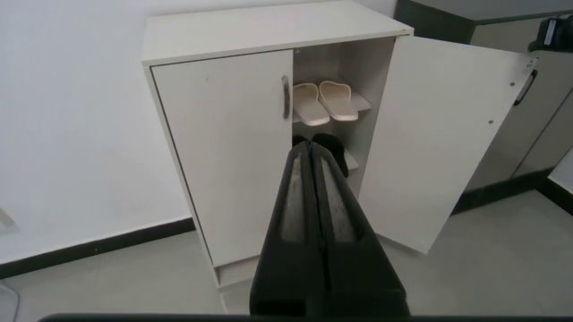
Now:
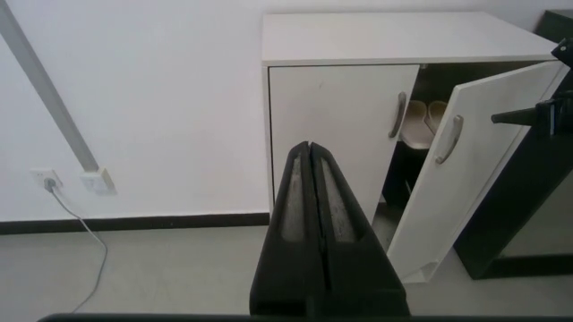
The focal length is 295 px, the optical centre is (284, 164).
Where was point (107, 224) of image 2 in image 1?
[15, 267]
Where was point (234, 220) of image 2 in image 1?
[165, 231]
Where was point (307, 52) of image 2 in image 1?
[187, 48]
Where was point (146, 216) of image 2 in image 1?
[63, 248]
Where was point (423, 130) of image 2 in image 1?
[318, 108]
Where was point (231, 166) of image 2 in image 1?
[149, 176]
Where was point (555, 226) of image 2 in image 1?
hidden
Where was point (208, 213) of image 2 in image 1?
[135, 230]
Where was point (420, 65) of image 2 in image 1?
[293, 50]
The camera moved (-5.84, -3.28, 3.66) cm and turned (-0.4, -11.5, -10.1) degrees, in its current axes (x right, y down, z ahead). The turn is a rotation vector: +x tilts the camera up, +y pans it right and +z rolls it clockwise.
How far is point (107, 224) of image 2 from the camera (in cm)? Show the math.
Match in image 1: (15, 267)
Lens distortion: small
Corrected for the turn = (15, 267) rotated by (0.4, 11.5, 10.1) degrees = (97, 213)
Disparity in y = 213 - 224 = -11 px
Pixels from centre = 213 - 164 = 49 px
Depth = (focal length * move down - pixels from centre * move ahead) / disparity = (295 * (-3.28) - 49 * 3.66) / (-11) = (-967.6 - 179.34) / (-11) = -1146.94 / (-11) = 104.3 cm
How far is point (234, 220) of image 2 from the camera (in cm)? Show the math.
Match in image 1: (165, 231)
Lens distortion: small
Corrected for the turn = (165, 231) rotated by (0.4, 11.5, 10.1) degrees = (220, 209)
Disparity in x = 220 - 234 = -14 px
Pixels from centre = 220 - 284 = -64 px
Depth = (focal length * move right - pixels from centre * move ahead) / disparity = (295 * (-5.84) - (-64) * 3.66) / (-14) = (-1722.8 - (-234.24)) / (-14) = -1488.56 / (-14) = 106.3 cm
